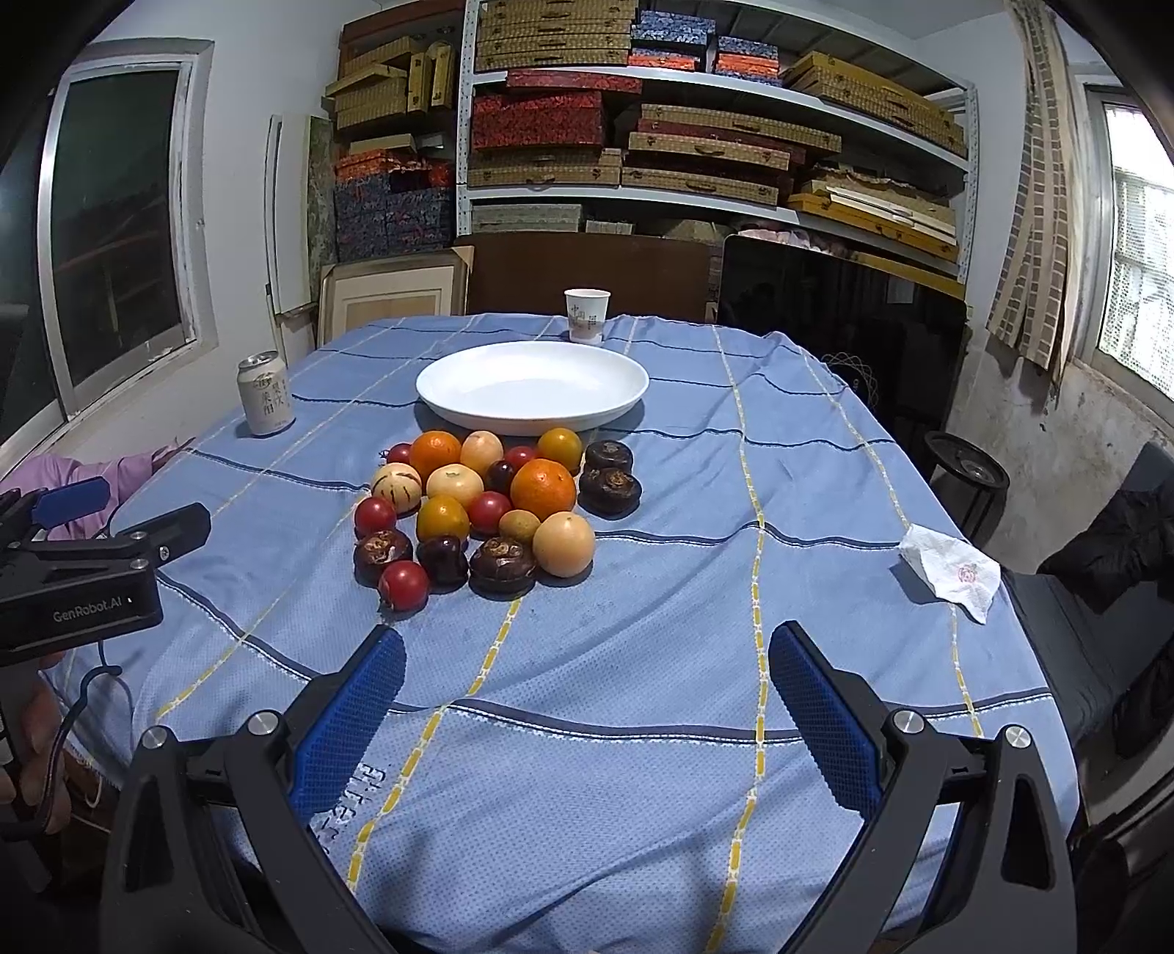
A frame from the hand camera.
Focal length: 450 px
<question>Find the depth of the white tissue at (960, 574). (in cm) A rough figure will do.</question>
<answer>The camera sees the white tissue at (960, 574) at a depth of 25 cm.</answer>
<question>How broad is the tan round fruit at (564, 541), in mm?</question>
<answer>A gripper closing on the tan round fruit at (564, 541) needs an opening of about 39 mm.</answer>
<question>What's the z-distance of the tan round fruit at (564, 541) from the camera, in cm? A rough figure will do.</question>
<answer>In camera coordinates, the tan round fruit at (564, 541) has a depth of 28 cm.</answer>
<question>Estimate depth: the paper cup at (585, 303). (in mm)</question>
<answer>From the lens, the paper cup at (585, 303) is about 657 mm away.</answer>
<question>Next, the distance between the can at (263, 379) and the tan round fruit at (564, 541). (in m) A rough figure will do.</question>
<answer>The distance of the can at (263, 379) from the tan round fruit at (564, 541) is about 0.40 m.</answer>
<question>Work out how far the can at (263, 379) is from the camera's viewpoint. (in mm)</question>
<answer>The can at (263, 379) sits 396 mm from the camera.</answer>
